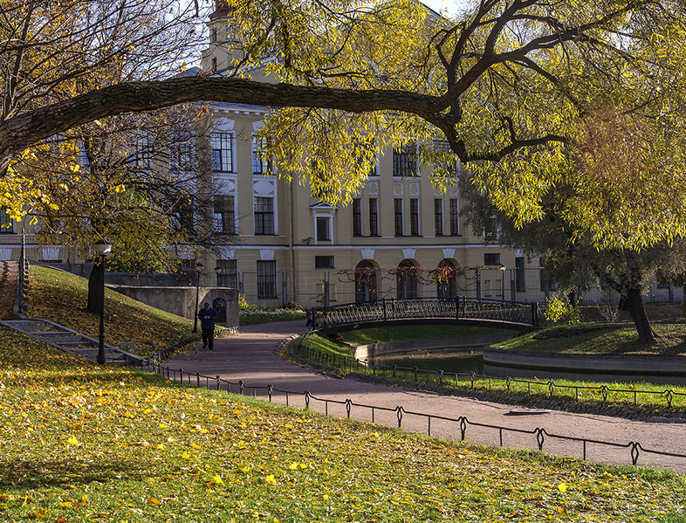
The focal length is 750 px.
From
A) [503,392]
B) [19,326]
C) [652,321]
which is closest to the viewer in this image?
[503,392]

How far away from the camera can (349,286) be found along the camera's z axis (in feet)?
170

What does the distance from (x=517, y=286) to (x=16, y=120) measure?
5363 cm

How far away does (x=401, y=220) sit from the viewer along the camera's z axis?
2231 inches

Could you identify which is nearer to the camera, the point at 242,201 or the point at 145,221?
the point at 145,221

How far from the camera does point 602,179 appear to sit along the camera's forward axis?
32.6 ft

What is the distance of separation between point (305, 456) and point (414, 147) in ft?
34.5

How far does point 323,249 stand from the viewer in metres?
52.8

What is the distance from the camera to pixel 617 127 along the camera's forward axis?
9.72 m

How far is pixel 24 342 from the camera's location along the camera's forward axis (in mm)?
18423

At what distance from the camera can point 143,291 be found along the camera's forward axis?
1215 inches

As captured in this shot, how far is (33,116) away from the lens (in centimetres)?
706

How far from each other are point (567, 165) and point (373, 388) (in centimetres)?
798

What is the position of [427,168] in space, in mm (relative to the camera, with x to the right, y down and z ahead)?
(6354, -7010, 57288)

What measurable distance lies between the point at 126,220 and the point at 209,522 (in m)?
13.1

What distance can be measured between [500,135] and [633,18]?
2.39 metres

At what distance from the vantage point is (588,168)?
9.87m

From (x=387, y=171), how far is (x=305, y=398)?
4162 cm

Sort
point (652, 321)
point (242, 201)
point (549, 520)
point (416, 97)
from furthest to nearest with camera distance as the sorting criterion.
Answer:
point (242, 201), point (652, 321), point (416, 97), point (549, 520)

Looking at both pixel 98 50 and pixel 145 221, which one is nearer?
pixel 98 50

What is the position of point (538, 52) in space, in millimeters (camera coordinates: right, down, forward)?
(3532, -3787, 13833)

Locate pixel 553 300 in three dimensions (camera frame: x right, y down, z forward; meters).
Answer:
(6.27, 1.17, 22.70)

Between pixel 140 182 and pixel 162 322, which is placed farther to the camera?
pixel 162 322
